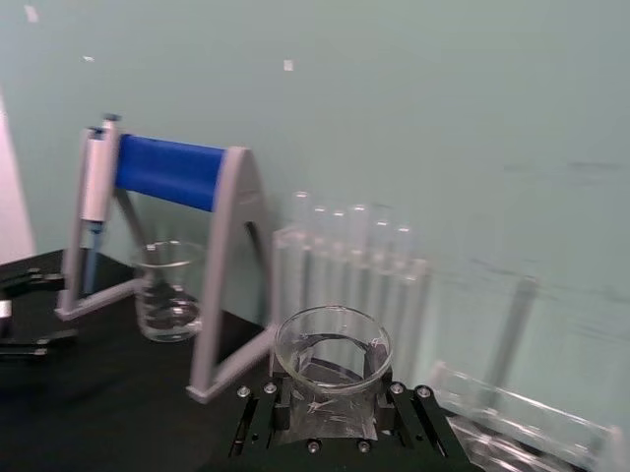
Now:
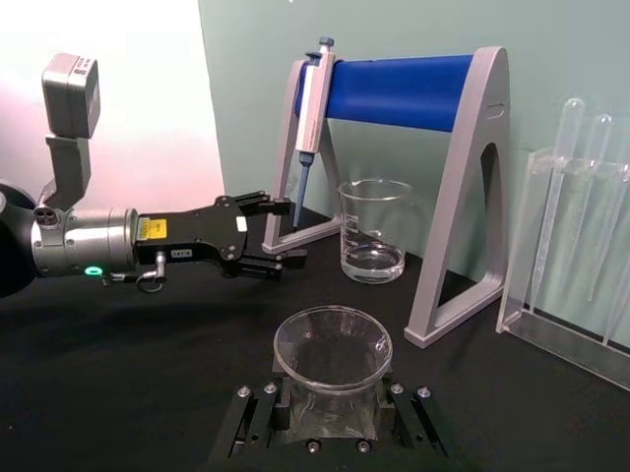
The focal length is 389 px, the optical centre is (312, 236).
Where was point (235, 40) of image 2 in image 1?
[34, 87]
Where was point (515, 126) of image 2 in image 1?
[279, 201]
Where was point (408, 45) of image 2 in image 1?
[195, 123]
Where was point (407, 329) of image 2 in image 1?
[189, 388]
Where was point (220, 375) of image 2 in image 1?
out of view
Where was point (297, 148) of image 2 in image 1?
[85, 217]
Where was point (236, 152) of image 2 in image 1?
[43, 202]
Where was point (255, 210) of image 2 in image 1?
[26, 289]
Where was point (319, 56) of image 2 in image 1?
[102, 131]
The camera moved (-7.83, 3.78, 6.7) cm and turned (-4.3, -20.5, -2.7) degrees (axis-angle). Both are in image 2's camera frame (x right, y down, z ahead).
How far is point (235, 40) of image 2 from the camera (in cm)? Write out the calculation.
In image 1: (34, 87)
Lens distortion: small
With the camera's turn undone = (34, 87) rotated by (4.3, 20.5, 2.7) degrees = (209, 71)
Shift in y = 71 - 40 = 31 px
Pixels from centre = 71 - 236 = -165 px
Depth = (focal length · move down - pixels from centre · move ahead) / shift = (389 · 3.78 - (-165) · 6.7) / 31 = (1470.42 - (-1105.5)) / 31 = 2575.92 / 31 = 83.1 cm
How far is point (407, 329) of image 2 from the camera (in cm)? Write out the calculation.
In image 1: (189, 388)
Lens distortion: small
With the camera's turn undone = (189, 388) rotated by (4.3, 20.5, 2.7) degrees = (327, 346)
Shift in x = 327 - 407 = -80 px
Pixels from centre = 327 - 312 = 15 px
Depth = (focal length · move right - pixels from centre · move ahead) / shift = (389 · (-7.83) - 15 · 6.7) / (-80) = (-3045.87 - 100.5) / (-80) = -3146.37 / (-80) = 39.3 cm
